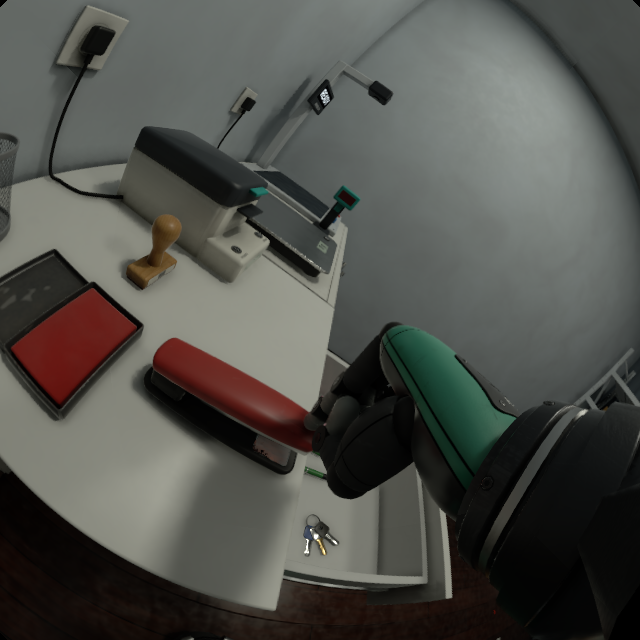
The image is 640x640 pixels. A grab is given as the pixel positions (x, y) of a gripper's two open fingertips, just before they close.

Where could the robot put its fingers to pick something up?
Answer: [[147, 229], [179, 255]]

